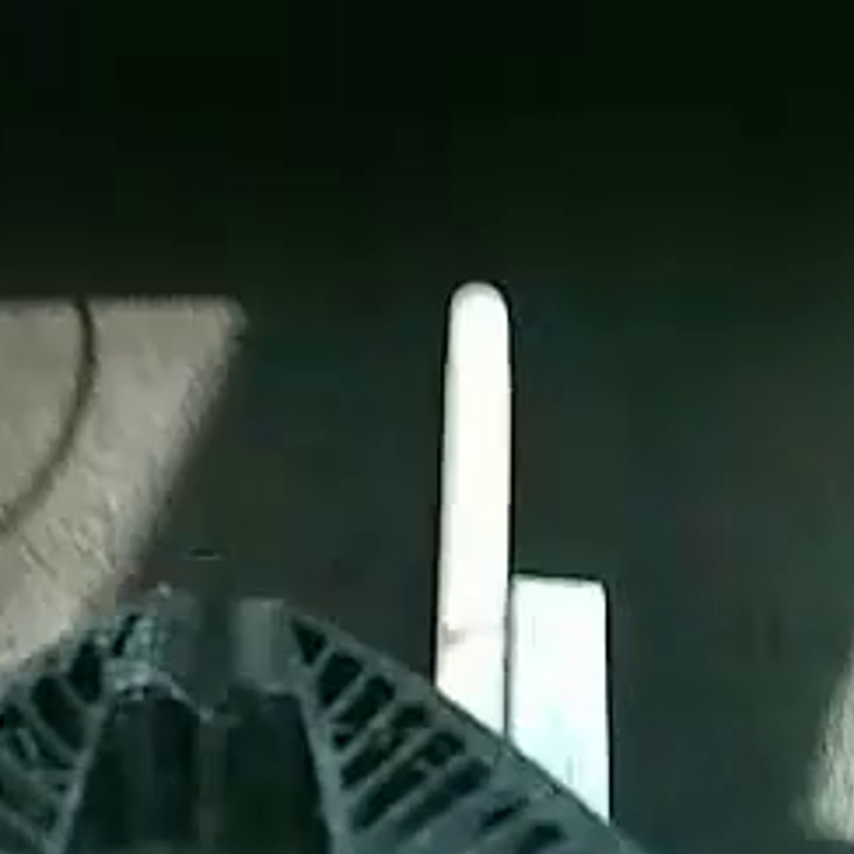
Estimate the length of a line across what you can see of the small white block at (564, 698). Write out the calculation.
True span ≈ 1.8 cm
Edge pixels: (509, 698), (607, 698)
Apparent span = 607 − 509 = 98 px
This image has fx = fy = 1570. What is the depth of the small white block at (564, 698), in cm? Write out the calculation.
Distance from the camera = focal length × true span ÷ apparent span = 1570 × 1.8 ÷ 98 = 28.8 cm
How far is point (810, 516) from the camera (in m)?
0.312
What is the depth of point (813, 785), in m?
0.284
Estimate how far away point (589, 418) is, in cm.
32.2
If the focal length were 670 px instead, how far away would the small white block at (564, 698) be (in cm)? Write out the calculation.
Distance from the camera = focal length × true span ÷ apparent span = 670 × 1.8 ÷ 98 = 12.3 cm
